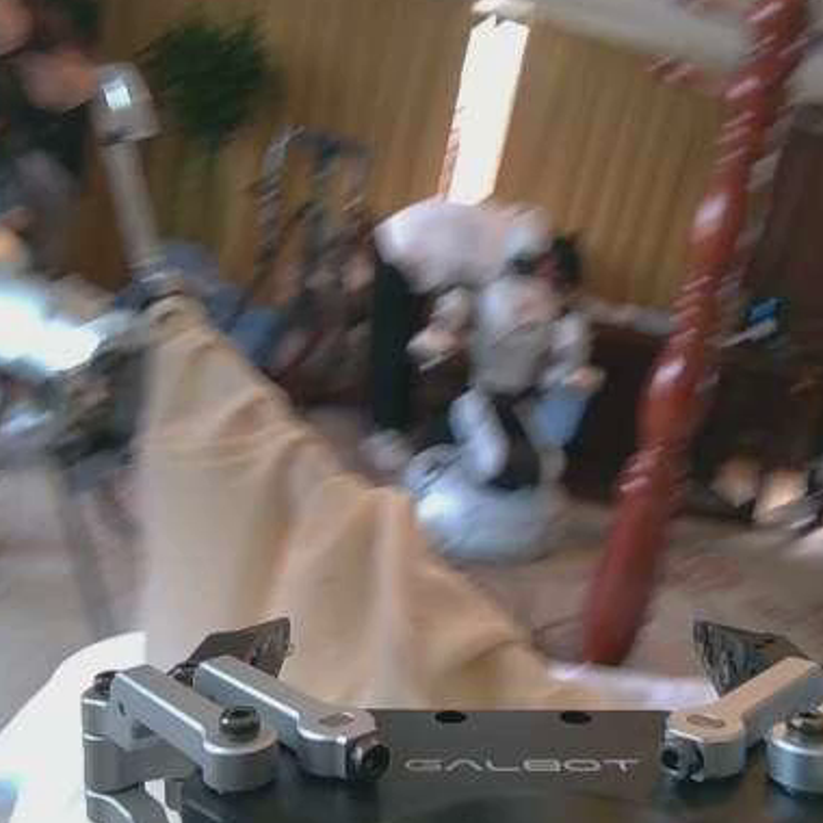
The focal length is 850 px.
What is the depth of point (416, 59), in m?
4.79
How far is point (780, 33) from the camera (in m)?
1.03
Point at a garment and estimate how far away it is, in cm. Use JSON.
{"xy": [440, 241], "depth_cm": 306.9}
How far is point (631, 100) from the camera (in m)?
5.21
